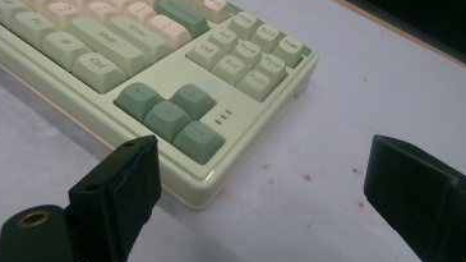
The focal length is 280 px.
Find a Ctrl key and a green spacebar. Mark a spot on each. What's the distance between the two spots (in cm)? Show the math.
Ctrl key: pixel (95, 69), depth ~ 14.1 cm
Green spacebar: pixel (106, 44), depth ~ 15.4 cm
Offset across the image ~ 1.8 cm
Depth offset = 15.4 - 14.1 = 1.3 cm
Straight-line distance = sqrt(offset across the image**2 + depth offset**2) = sqrt(1.8**2 + 1.3**2) = 2.2 cm
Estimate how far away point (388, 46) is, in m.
0.34
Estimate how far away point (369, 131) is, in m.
0.22
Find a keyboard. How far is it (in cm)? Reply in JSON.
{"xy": [157, 63], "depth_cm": 16.4}
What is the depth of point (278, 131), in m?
0.19
